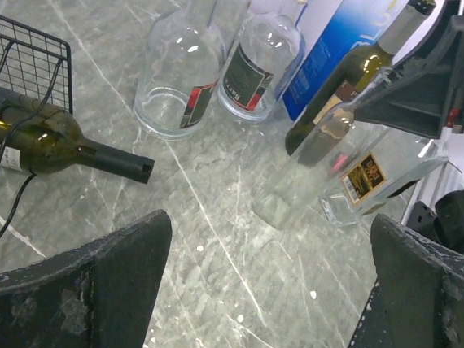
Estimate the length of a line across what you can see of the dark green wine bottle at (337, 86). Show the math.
Real size ≈ 28.0 cm
Opposite edges: (286, 134), (433, 0)
Size in pixels = √((433 − 286)² + (134 − 0)²) = 199 px
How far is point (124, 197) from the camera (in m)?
0.417
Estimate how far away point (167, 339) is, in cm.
35.9
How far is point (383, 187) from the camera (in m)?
0.450
